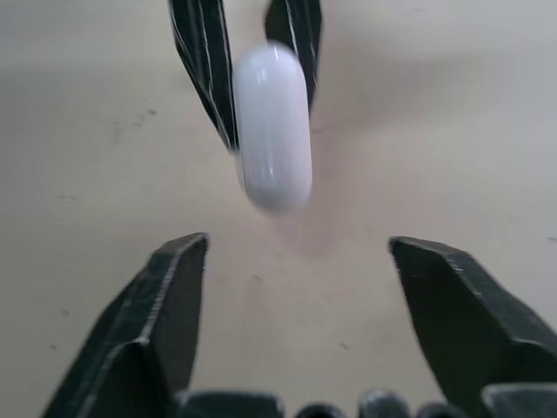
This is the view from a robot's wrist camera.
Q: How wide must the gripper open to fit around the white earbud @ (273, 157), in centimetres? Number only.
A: 2.1
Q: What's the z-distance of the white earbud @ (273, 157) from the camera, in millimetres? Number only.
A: 98
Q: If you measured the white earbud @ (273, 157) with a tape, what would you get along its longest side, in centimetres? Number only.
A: 4.9
